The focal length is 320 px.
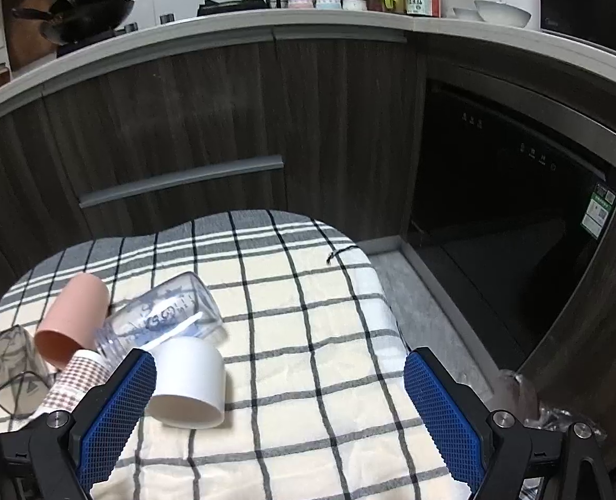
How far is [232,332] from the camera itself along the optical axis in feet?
1.09

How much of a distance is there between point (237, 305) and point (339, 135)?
2.102 ft

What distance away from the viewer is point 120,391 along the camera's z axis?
7.5cm

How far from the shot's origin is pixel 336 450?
0.23 meters

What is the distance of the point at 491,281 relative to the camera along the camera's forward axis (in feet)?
2.31

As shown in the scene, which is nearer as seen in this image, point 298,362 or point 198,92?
point 298,362

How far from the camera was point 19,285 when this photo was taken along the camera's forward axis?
1.260 ft

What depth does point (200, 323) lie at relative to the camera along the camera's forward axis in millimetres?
290

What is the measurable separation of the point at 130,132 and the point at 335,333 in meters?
0.70

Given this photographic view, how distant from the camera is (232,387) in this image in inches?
11.01

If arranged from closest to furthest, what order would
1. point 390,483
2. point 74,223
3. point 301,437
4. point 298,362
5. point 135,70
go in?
1. point 390,483
2. point 301,437
3. point 298,362
4. point 135,70
5. point 74,223

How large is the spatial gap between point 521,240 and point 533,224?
53 millimetres

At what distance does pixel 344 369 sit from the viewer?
0.29 m

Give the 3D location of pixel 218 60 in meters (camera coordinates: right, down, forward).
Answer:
(-0.200, -0.453, 0.647)

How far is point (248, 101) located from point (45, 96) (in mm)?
538

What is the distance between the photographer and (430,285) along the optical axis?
1005 millimetres

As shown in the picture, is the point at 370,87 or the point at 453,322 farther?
the point at 453,322

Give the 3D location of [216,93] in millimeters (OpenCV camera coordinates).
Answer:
(-216, -384, 697)

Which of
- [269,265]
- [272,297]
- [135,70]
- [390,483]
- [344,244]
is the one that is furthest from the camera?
[135,70]

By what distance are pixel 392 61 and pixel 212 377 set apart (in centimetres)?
85.6

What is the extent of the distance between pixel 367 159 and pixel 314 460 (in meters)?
0.83

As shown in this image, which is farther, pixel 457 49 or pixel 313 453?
pixel 457 49

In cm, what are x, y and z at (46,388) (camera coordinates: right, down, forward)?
(-29.1, 15.5, 24.8)
